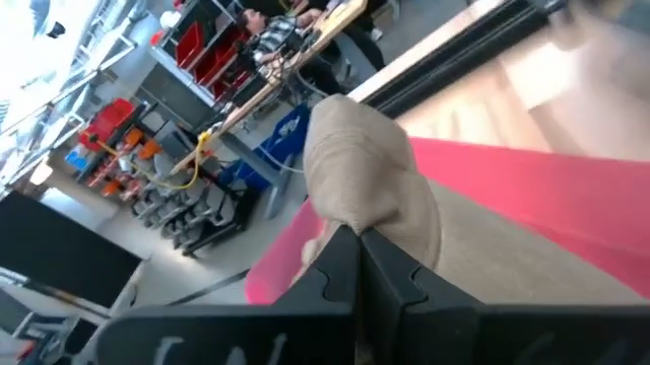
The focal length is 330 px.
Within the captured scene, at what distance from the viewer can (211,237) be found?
3.011 meters

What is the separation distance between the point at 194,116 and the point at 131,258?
2.082m

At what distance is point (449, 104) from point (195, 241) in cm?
318.4

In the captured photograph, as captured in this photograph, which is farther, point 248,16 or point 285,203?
point 248,16

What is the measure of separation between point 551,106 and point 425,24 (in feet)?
10.176

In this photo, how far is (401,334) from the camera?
0.060m

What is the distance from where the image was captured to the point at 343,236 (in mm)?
95

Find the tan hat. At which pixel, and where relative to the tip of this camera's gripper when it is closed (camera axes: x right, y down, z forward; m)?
(366, 173), offset (0.004, -0.023, 0.013)

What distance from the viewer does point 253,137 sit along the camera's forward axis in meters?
3.798

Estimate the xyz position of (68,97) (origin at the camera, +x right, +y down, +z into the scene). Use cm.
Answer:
(-328.8, -111.6, 412.7)

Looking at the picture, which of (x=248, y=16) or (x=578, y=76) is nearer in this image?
(x=578, y=76)

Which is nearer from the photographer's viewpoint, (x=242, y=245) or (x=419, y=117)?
(x=419, y=117)

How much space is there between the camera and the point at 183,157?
95.68 inches

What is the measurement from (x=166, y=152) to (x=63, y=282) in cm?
225.7

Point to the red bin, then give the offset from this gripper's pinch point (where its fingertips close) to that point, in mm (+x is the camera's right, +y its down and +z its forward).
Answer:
(527, 193), offset (113, -14, 92)

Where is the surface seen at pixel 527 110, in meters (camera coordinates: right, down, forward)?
(0.171, -0.065, 0.280)

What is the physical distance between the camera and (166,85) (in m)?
4.549

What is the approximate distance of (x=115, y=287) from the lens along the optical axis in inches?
148.73

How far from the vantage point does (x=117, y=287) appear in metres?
3.794
